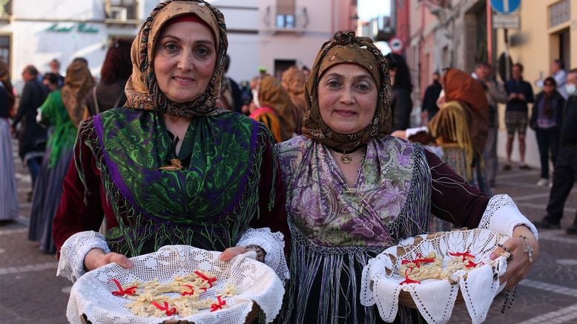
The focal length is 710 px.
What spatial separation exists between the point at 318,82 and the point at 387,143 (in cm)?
37

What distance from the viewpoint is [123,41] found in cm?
572

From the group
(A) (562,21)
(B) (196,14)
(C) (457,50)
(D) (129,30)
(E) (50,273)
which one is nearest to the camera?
(B) (196,14)

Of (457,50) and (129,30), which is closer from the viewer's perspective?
(457,50)

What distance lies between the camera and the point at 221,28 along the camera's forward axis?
8.26ft

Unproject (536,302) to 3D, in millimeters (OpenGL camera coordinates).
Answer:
(1759, -996, -5059)

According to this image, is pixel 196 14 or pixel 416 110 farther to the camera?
pixel 416 110

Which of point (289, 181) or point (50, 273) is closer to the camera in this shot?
point (289, 181)

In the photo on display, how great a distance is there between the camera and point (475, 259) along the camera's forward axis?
8.20 ft

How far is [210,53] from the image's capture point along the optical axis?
245 cm

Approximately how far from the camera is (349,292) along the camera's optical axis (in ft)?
8.75

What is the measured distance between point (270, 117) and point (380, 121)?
3.78 metres

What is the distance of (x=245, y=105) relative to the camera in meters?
10.9

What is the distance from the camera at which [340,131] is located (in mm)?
2760

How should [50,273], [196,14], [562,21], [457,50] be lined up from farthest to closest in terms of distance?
[457,50] → [562,21] → [50,273] → [196,14]

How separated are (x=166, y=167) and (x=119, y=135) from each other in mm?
205

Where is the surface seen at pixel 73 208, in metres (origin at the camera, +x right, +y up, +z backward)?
(-0.75, -0.16, -2.50)

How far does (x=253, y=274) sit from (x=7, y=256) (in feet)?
17.4

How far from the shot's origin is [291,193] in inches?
108

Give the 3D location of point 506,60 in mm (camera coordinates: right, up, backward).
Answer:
(4214, 1960, -13812)

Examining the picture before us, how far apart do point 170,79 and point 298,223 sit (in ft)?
2.41

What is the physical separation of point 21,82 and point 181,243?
32795 millimetres

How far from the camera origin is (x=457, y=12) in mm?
20688
